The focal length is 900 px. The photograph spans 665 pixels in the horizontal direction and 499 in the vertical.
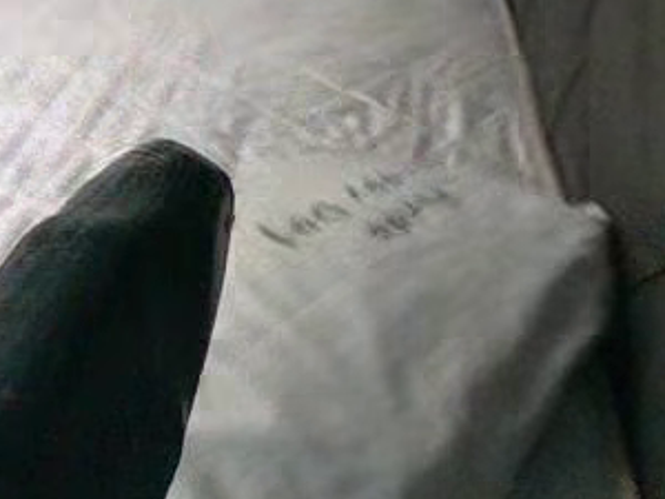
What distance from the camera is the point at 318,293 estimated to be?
0.518 meters

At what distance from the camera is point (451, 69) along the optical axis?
111.1 cm

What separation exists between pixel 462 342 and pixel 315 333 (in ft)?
0.282

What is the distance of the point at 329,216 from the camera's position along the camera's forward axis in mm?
580

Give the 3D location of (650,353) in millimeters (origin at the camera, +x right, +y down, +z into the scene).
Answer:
(193, 63, 538)

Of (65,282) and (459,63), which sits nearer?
(65,282)

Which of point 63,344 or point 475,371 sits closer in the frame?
point 63,344

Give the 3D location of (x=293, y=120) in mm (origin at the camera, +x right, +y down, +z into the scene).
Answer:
(-42, -147, 1028)

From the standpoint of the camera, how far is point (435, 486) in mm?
470

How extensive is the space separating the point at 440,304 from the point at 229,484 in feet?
0.546

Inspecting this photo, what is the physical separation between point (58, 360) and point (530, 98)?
1017 millimetres

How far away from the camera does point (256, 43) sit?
1214 mm

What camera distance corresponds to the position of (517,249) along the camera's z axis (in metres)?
0.586

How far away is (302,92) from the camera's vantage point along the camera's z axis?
1.090 metres

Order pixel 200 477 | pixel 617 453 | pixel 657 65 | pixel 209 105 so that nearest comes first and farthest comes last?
1. pixel 200 477
2. pixel 657 65
3. pixel 617 453
4. pixel 209 105

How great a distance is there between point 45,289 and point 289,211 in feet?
1.689

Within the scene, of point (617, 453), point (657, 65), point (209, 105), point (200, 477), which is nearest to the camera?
point (200, 477)

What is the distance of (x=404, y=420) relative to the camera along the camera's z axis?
476mm

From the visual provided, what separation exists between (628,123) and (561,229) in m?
0.087

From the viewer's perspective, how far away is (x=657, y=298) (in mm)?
524

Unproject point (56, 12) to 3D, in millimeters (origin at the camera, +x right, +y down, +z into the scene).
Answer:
(-394, -344, 1334)
